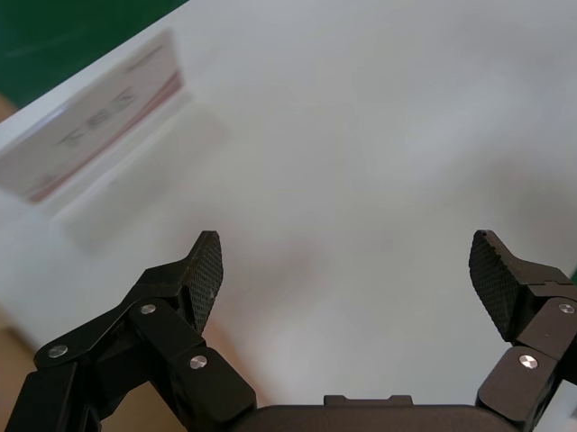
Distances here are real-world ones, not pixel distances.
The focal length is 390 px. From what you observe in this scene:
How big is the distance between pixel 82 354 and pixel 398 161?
0.388 meters

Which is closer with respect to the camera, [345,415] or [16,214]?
[345,415]

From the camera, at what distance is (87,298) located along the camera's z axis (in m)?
0.345

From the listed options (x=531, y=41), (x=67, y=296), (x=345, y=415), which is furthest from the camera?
(x=531, y=41)

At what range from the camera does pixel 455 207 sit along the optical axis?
0.439 metres

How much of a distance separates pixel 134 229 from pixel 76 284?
0.065m

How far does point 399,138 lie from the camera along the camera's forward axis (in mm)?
434

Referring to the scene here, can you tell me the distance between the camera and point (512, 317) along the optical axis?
0.394 feet

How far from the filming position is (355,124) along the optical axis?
0.424 metres

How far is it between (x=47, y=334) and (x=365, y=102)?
0.374 metres

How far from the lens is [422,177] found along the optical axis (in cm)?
43.4

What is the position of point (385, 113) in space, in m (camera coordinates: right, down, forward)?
(0.109, -0.115, 0.434)

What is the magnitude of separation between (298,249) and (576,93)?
41.9 cm

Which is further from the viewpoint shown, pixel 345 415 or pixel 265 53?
pixel 265 53

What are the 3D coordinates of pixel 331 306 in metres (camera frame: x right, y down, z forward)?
(0.044, 0.092, 0.394)

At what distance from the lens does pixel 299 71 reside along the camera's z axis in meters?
0.418

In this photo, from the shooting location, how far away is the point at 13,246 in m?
0.339

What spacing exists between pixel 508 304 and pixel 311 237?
279 mm

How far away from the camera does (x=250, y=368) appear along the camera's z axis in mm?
369

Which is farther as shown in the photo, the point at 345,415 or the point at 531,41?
the point at 531,41

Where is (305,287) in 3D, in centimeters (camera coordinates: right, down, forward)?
(1.7, 7.2, 39.1)

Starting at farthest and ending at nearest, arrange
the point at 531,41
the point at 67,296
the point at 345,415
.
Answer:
1. the point at 531,41
2. the point at 67,296
3. the point at 345,415

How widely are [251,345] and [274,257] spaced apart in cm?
8.5
